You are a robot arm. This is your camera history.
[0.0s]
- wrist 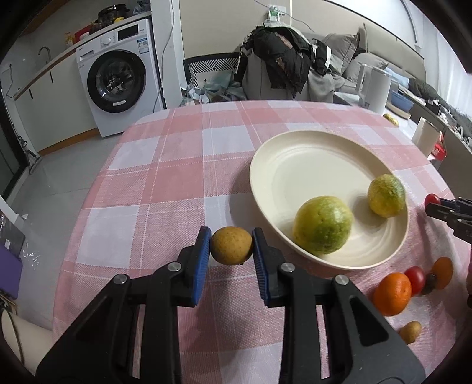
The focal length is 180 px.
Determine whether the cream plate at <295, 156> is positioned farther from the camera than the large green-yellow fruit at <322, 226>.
Yep

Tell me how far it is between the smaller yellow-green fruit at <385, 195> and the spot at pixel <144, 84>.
131.4 cm

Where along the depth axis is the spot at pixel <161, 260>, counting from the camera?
14.2 cm

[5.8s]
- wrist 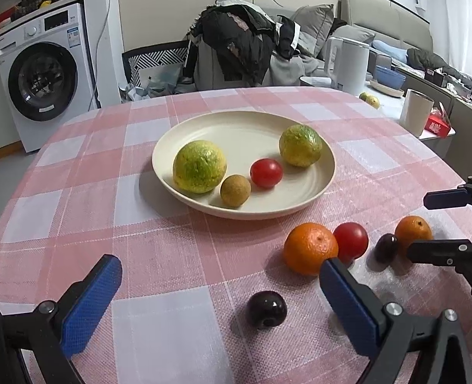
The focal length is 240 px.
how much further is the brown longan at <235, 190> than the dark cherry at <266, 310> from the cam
7.0 cm

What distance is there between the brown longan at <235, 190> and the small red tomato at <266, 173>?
3.8 cm

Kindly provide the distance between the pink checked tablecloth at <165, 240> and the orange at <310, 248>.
11.4 cm

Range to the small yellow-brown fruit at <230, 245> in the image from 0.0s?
10.3 cm

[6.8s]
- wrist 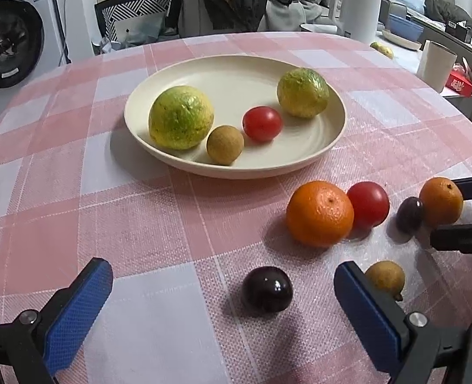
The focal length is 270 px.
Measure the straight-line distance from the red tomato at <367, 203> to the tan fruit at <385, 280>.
5.1 cm

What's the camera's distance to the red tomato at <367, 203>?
15.0 cm

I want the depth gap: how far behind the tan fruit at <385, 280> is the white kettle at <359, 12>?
54.0 cm

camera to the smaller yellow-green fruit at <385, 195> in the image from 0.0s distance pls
13.2 cm

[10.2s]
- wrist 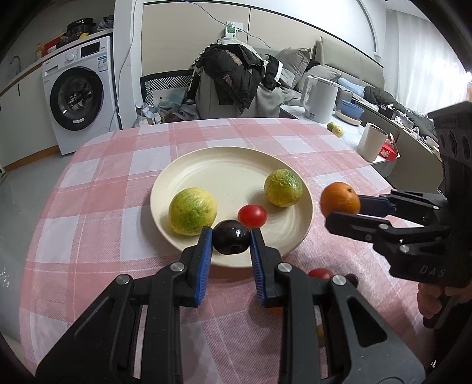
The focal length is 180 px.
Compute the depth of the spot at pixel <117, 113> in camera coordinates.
106.1 cm

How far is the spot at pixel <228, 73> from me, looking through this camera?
89.0 cm

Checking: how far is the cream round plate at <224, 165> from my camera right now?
27.8 cm

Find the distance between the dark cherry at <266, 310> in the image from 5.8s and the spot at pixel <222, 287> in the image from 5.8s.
4.2 cm

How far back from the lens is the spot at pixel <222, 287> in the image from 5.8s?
15.8 cm

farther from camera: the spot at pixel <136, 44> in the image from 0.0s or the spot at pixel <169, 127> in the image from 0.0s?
The spot at pixel <136, 44> in the image from 0.0s

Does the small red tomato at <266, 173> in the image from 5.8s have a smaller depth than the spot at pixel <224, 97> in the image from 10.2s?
Yep

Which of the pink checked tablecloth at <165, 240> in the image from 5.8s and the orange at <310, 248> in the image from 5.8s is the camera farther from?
The pink checked tablecloth

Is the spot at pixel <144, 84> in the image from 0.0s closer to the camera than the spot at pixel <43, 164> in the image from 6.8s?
Nope

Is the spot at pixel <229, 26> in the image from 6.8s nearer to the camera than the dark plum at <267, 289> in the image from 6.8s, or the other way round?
The dark plum at <267, 289> in the image from 6.8s

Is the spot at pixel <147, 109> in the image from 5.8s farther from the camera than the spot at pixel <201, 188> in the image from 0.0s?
Yep

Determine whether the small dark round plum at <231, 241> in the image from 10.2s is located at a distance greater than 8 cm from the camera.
Yep

